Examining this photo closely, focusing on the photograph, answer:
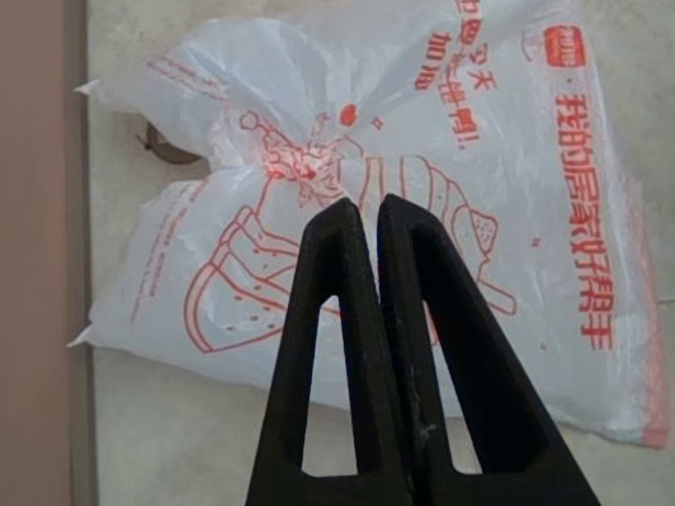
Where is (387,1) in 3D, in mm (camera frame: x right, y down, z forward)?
(38, -194, 645)

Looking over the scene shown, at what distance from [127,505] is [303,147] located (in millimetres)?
311

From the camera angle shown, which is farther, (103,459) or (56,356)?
(103,459)

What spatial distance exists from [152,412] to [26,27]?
311mm

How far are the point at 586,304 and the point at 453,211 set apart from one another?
0.455 feet

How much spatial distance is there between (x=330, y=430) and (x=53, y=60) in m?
0.368

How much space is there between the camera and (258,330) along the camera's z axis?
52.5 centimetres

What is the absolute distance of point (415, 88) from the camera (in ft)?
2.115

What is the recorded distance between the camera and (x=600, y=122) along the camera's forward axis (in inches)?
28.16

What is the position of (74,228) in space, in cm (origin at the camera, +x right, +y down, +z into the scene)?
(-20.7, -1.9, 64.5)

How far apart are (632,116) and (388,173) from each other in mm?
296

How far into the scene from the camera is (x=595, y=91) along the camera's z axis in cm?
72.0

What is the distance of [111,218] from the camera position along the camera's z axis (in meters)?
0.712

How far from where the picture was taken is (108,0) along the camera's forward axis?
774mm

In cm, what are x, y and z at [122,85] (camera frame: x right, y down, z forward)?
(-15.8, -12.3, 60.5)

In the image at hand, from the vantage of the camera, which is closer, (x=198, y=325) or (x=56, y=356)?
(x=198, y=325)

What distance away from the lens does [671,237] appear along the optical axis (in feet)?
2.406

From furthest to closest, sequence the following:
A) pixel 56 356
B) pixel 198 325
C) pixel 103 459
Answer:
pixel 103 459 > pixel 56 356 > pixel 198 325

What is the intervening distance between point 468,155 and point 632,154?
0.203m

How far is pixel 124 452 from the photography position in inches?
25.78

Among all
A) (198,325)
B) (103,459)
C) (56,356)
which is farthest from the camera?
(103,459)

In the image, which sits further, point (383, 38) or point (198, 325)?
point (383, 38)

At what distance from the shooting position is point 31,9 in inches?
24.11
